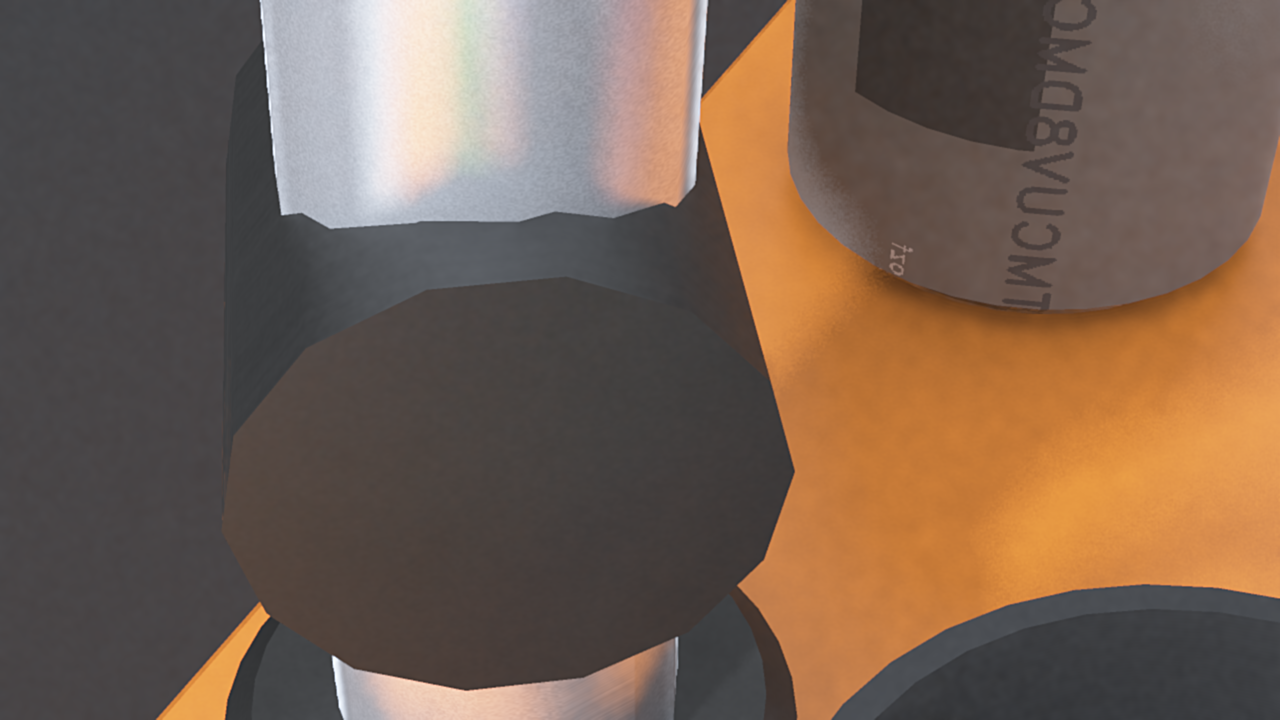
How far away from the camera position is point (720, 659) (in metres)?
0.270

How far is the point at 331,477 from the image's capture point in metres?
0.199

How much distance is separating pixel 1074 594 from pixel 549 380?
51 millimetres

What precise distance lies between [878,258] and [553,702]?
0.155 meters

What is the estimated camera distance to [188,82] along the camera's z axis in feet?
1.862

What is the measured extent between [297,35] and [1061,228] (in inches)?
7.62

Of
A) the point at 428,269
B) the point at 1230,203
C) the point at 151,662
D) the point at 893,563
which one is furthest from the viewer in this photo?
the point at 151,662

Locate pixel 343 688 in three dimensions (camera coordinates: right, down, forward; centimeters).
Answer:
(-3.5, 3.9, 25.5)

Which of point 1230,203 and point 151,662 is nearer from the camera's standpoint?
point 1230,203

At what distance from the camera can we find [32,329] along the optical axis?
0.540 meters

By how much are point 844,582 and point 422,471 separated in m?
0.139

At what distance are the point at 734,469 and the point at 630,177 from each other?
0.099 feet

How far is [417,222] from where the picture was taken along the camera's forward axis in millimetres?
193

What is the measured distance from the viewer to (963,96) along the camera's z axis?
343 millimetres

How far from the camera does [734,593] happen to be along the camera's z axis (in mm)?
280

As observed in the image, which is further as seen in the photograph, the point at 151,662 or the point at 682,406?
the point at 151,662

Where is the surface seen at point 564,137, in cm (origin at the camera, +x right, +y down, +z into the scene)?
(-0.7, -2.0, 18.9)

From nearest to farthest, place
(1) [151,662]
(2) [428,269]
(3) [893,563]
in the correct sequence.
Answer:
(2) [428,269] < (3) [893,563] < (1) [151,662]

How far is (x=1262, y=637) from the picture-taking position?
7.57 inches

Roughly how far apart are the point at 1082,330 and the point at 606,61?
20.3 centimetres

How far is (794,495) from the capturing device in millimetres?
341

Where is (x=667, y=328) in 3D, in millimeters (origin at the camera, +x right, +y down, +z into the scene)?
(2, -3, 193)

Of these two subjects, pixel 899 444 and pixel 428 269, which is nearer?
pixel 428 269
